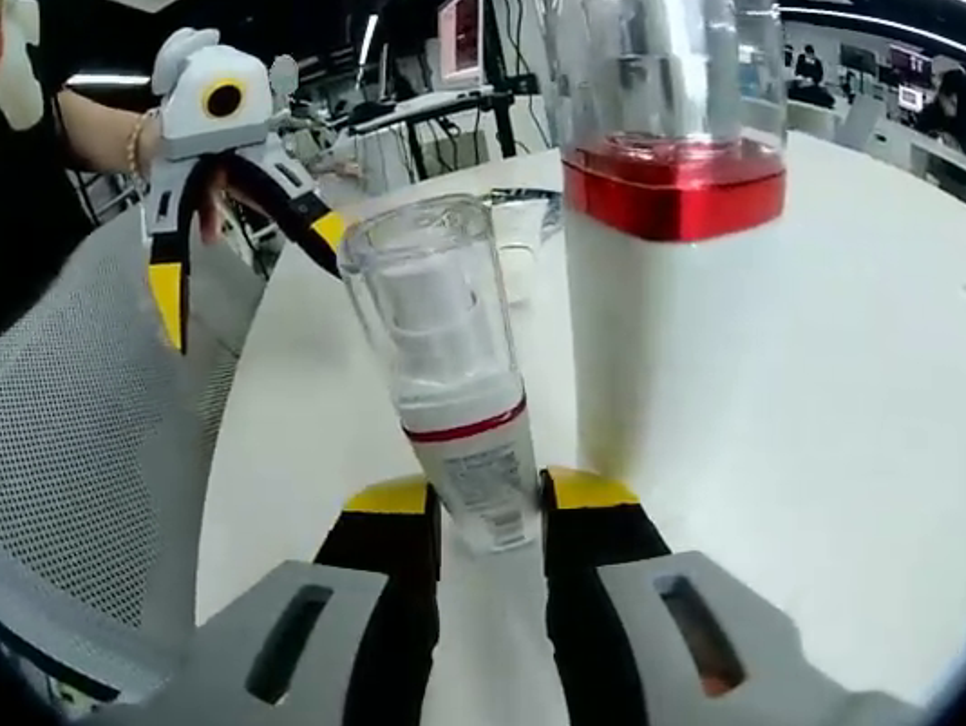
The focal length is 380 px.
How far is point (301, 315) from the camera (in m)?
0.31
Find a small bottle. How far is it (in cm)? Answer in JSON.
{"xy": [416, 265], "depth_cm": 6.2}
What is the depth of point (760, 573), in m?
0.09
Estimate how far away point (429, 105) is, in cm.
62.4
